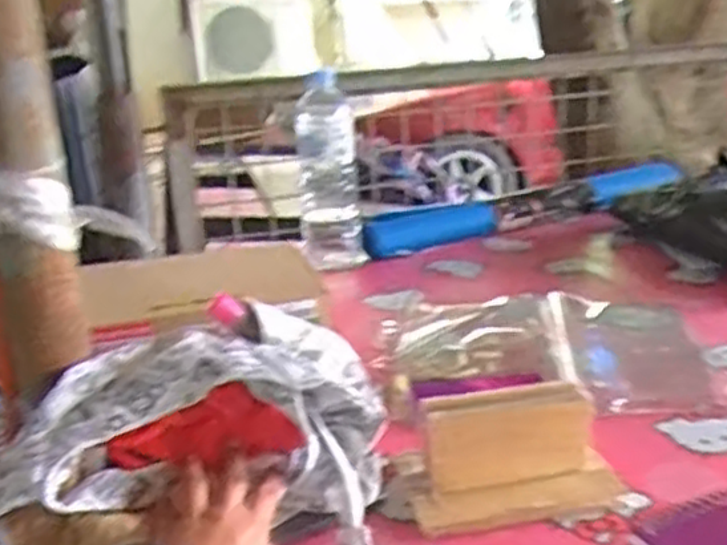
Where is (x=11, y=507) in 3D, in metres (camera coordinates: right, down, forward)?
(-0.227, 0.151, 0.558)

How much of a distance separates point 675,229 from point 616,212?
0.373 feet

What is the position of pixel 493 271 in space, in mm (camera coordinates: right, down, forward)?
(179, -1, 1184)

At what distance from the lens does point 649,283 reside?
1.093m

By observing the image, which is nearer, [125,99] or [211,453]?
[211,453]

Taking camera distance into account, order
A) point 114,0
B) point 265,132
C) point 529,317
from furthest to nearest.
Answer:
point 265,132, point 114,0, point 529,317

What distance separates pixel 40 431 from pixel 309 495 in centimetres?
19.4

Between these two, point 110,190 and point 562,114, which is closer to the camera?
point 110,190

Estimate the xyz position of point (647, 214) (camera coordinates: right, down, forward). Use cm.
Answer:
(39.9, -8.1, 121.0)

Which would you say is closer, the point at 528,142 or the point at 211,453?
the point at 211,453

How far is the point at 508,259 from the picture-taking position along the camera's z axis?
1.225 m

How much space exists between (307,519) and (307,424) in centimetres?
7.3

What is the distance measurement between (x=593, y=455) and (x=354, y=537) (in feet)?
0.662

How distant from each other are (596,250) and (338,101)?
42.1cm

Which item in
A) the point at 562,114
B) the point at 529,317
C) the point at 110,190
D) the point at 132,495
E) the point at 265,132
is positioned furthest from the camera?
the point at 562,114

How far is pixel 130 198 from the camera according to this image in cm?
129.0

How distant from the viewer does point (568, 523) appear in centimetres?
62.9

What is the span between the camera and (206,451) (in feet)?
2.115

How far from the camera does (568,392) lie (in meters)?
0.666

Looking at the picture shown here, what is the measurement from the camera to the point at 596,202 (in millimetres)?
1381

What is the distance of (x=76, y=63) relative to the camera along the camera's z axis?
162.0 centimetres

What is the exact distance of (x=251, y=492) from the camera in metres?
0.601

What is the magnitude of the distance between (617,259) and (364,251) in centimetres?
35.2
